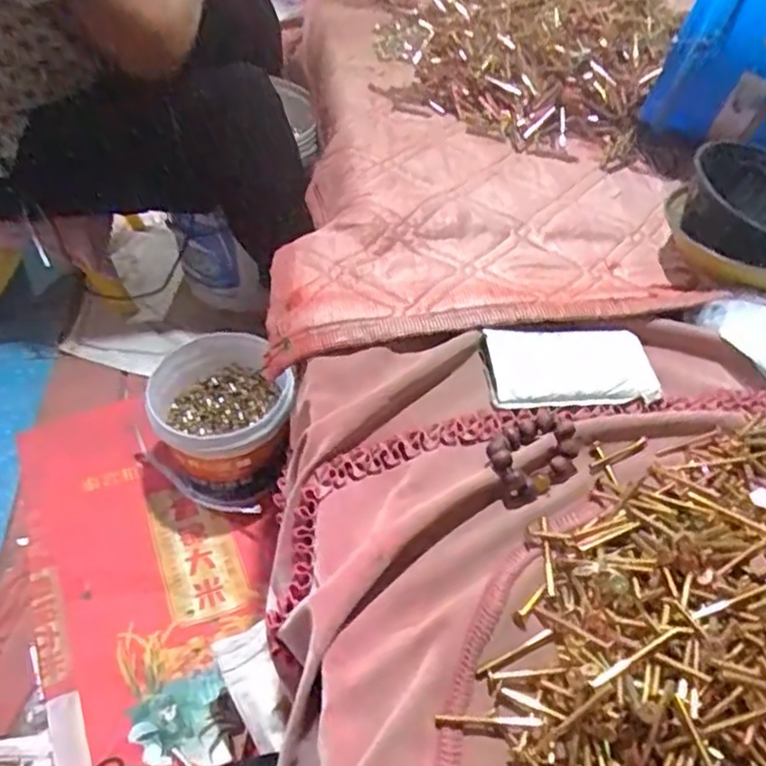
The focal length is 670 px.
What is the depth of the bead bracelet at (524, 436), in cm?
56.6
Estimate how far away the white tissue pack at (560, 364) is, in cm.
64.2
